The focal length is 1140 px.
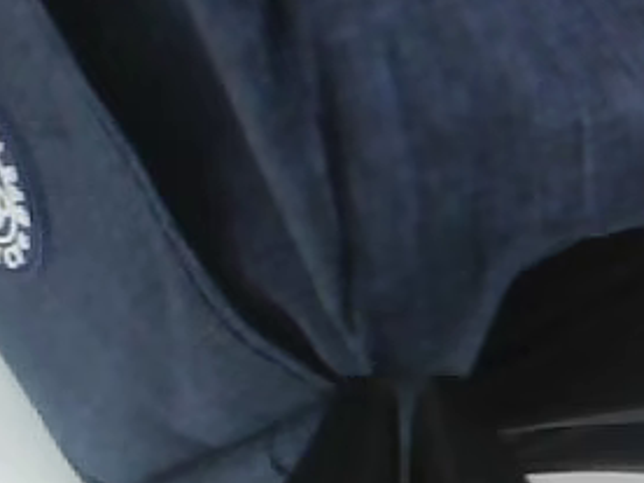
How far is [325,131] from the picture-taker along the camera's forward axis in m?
0.098

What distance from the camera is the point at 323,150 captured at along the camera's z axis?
9.8 centimetres

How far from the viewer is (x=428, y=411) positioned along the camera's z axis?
10.7 cm

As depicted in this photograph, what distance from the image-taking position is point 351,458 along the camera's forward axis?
98mm

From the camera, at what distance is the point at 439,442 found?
101mm

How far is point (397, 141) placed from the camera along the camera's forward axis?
3.83 inches
